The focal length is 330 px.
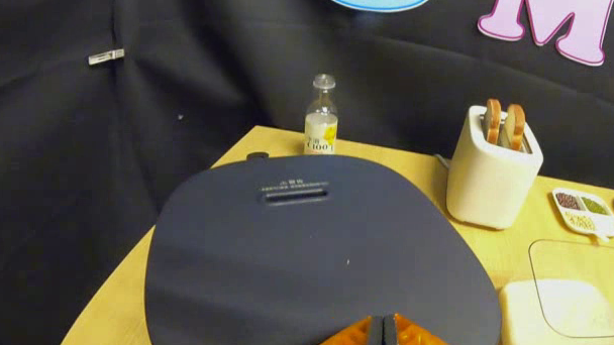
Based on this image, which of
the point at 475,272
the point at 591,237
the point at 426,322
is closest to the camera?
the point at 426,322

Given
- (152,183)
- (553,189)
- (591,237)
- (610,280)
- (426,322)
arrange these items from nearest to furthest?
(426,322)
(610,280)
(591,237)
(553,189)
(152,183)

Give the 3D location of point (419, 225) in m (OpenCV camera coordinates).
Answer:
(0.068, 0.037, 0.186)

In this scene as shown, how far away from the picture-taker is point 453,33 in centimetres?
57.1

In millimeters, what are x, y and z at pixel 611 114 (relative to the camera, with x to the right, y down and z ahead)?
(777, -182, 547)

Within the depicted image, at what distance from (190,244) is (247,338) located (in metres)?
0.071

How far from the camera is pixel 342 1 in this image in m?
0.582

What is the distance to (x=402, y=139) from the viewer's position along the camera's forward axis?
28.43 inches

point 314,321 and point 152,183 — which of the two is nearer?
point 314,321

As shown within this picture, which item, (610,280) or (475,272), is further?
(610,280)

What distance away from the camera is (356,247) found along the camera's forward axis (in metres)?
0.175

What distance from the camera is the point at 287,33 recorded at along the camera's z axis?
0.636m

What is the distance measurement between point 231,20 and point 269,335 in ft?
2.291

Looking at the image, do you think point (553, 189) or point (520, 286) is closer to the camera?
point (520, 286)

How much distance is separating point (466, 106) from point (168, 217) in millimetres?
669

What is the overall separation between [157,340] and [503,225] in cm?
52.6

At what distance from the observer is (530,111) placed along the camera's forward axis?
24.23 inches

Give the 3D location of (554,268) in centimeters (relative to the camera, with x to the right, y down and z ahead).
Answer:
(37.9, 17.9, 37.5)

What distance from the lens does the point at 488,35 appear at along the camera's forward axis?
0.553 metres

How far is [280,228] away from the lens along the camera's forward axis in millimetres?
188

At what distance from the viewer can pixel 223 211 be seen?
19.9 centimetres

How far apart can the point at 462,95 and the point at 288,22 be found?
16.75 inches

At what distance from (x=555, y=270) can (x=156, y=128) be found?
0.930m
